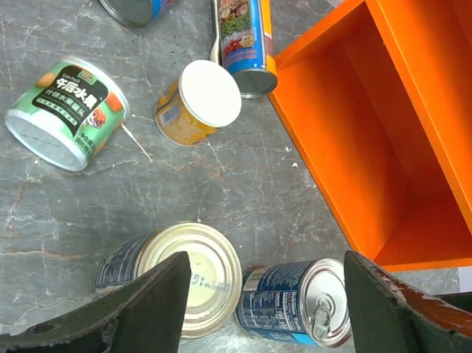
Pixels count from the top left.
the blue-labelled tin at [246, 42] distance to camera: 0.405 metres
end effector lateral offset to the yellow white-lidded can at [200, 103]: left by 0.063 metres
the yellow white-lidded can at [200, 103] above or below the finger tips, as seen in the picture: above
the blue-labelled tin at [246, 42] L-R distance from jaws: left by 0.024 metres
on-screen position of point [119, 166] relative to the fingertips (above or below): above
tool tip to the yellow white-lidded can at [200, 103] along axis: 0.212 metres
